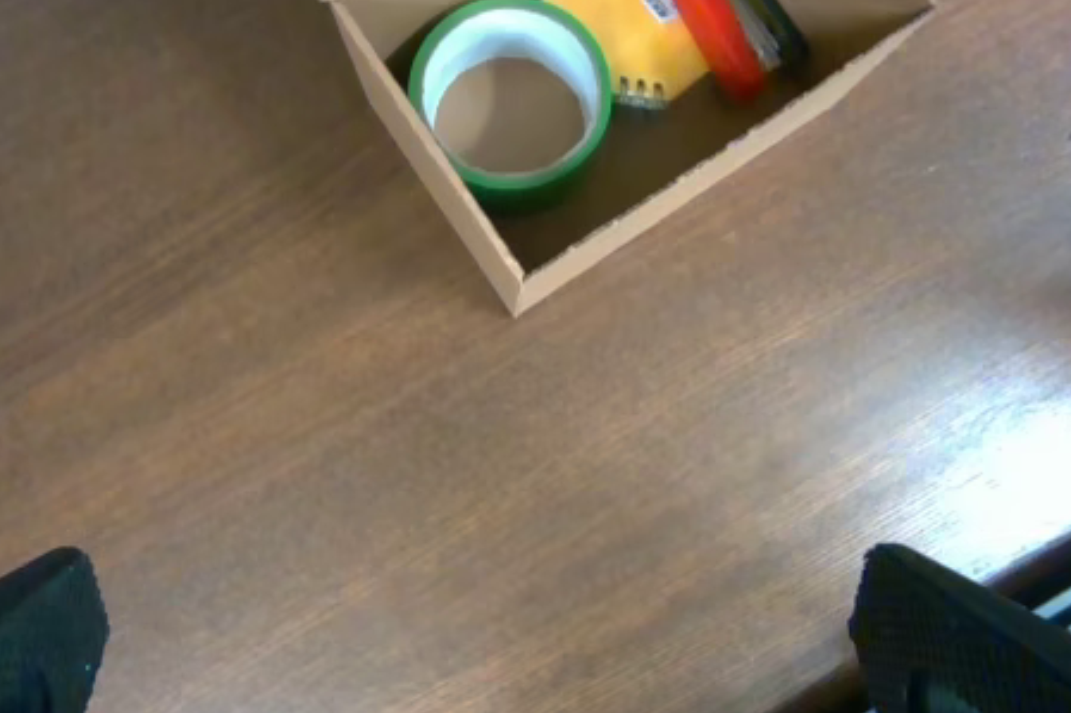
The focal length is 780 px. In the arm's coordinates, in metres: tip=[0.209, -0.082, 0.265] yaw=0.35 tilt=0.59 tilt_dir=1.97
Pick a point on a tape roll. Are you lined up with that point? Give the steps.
Tape roll: at (499, 27)
Spot straight below the gripper: (503, 461)
Error right in the picture: about -0.003 m
Error up in the picture: about 0.198 m
Picture right, in the arm's axes = (cos(yaw), sin(yaw)) = (cos(0.35), sin(0.35)) = (0.939, 0.343)
Picture up, in the arm's axes = (-sin(yaw), cos(yaw)) = (-0.343, 0.939)
Move = error right * picture right + error up * picture up = -0.003 * (0.939, 0.343) + 0.198 * (-0.343, 0.939) = (-0.071, 0.185) m
Goal = tip + move = (0.209, -0.082) + (-0.071, 0.185) = (0.138, 0.103) m
Length of the move = sqrt((-0.071)^2 + 0.185^2) = 0.198 m
Lined up (within 0.02 m)? 0.198 >= 0.02, so no
